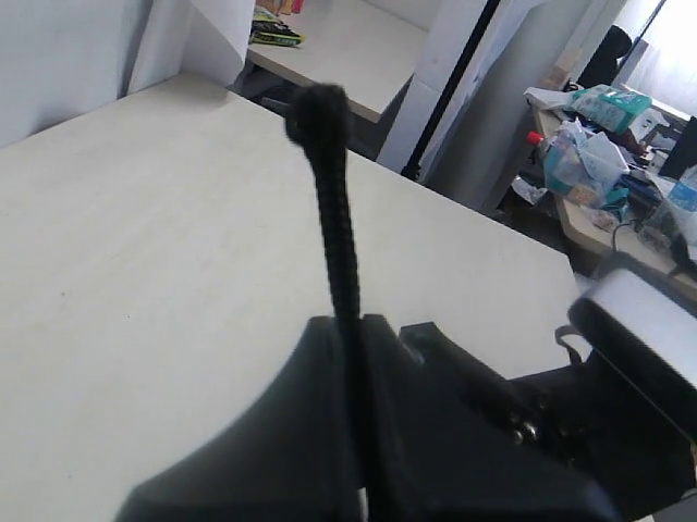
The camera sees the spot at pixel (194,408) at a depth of 0.385 metres.
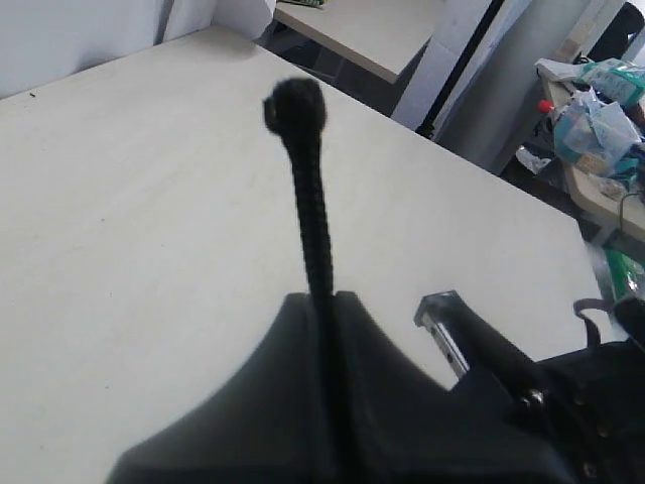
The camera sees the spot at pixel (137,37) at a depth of 0.652 metres.
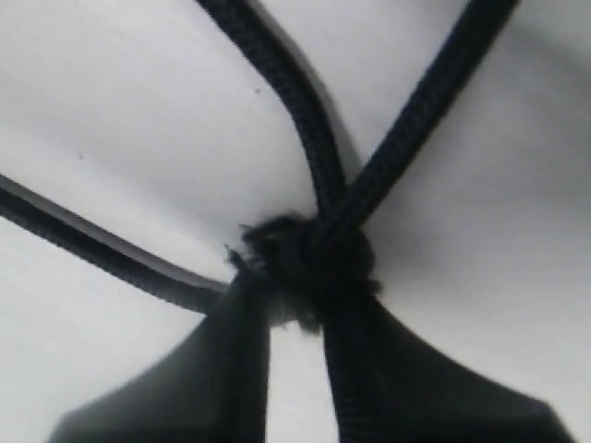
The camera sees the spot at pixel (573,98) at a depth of 0.082 metres.
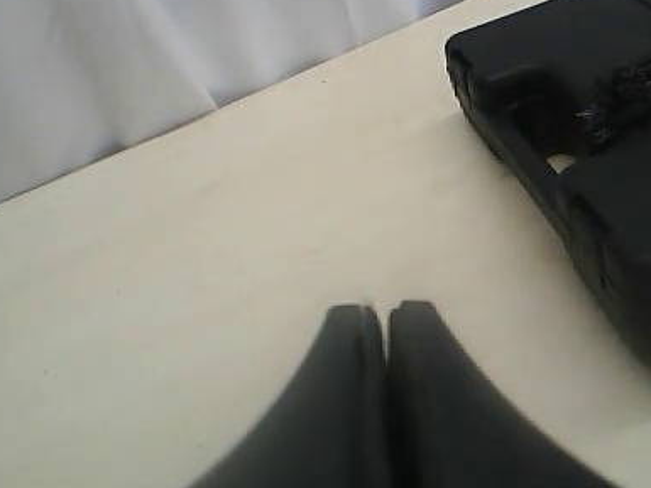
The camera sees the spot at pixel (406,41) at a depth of 0.664 metres.
